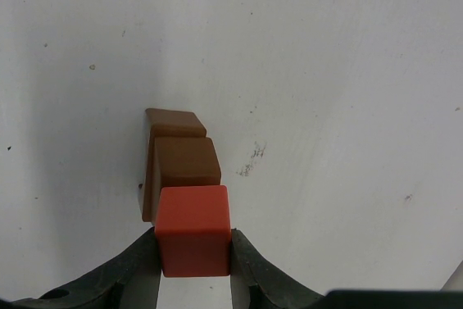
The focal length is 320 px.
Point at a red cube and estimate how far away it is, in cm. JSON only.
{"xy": [192, 224], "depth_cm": 12.9}
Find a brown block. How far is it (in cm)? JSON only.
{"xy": [166, 122], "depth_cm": 16.6}
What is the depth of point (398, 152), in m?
0.26
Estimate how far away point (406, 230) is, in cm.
31.6
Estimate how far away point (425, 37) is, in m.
0.21
